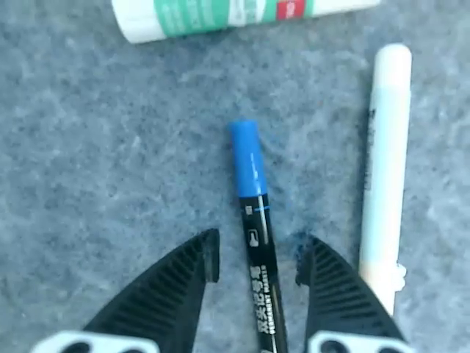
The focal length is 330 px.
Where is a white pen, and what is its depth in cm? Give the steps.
Pixel: (385, 162)
Edges: (365, 178), (403, 180)
Size in pixels = sqrt((403 - 365)^2 + (180 - 178)^2) = 38 px
Real size ≈ 1.2 cm
Distance from the camera = focal length * real size / size in pixels = 330 * 1.2 / 38 = 10.4 cm
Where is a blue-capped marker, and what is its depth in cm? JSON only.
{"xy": [247, 158], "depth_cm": 10.8}
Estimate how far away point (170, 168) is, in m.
0.112
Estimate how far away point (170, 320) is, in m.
0.085
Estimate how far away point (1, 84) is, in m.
0.110
